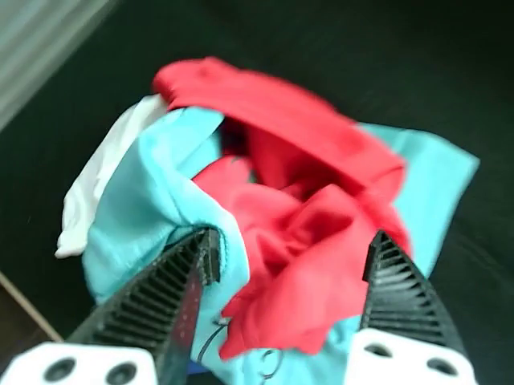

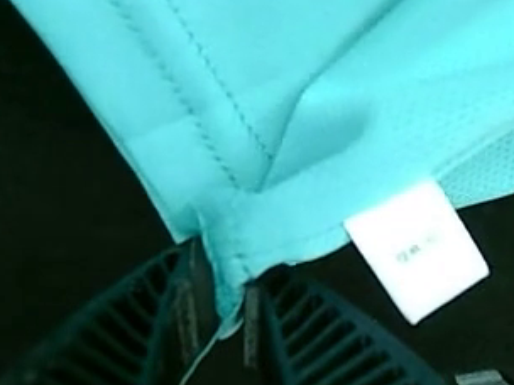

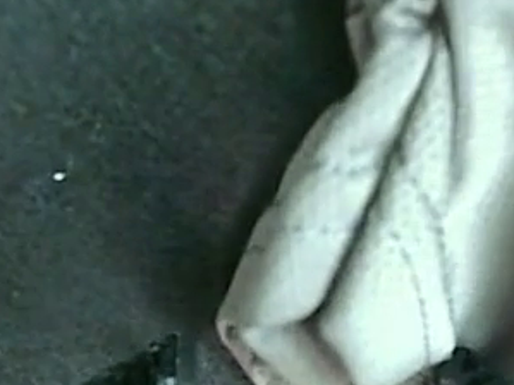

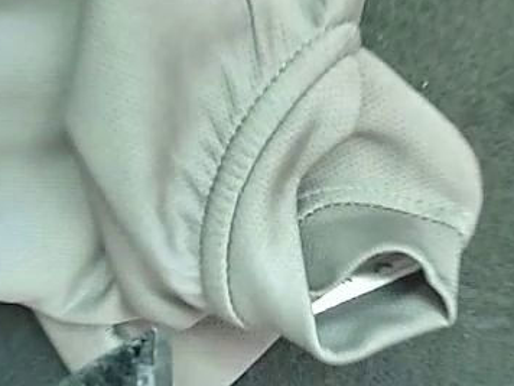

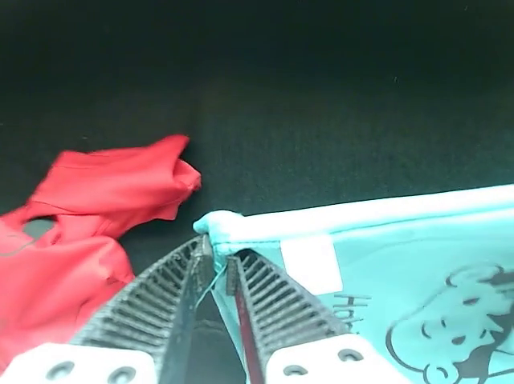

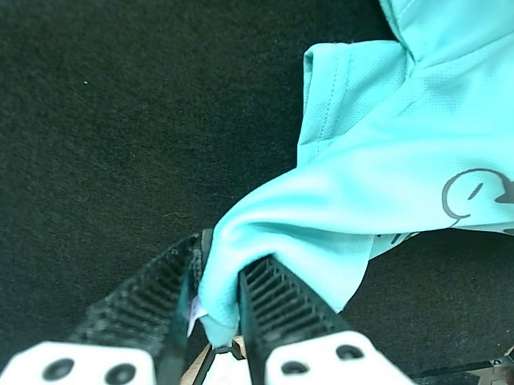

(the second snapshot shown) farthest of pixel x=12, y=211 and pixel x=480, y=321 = pixel x=480, y=321
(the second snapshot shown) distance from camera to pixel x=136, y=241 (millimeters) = 173
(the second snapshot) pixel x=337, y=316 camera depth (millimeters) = 112
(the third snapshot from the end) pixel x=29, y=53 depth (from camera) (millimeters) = 167
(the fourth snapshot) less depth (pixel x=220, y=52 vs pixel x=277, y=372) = pixel x=220, y=52
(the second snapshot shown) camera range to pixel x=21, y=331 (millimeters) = 188
